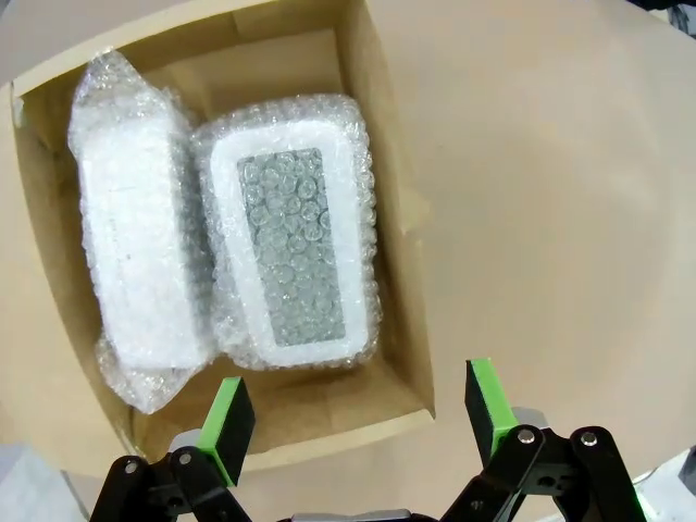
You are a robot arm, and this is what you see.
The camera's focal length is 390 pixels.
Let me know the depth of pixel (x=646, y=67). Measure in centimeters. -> 26.6
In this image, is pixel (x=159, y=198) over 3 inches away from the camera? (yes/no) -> Yes
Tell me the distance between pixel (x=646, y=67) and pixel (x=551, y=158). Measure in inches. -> 6.5
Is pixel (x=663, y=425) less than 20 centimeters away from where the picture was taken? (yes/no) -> No
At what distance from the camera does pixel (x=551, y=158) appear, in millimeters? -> 274
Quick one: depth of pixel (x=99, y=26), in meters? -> 0.200
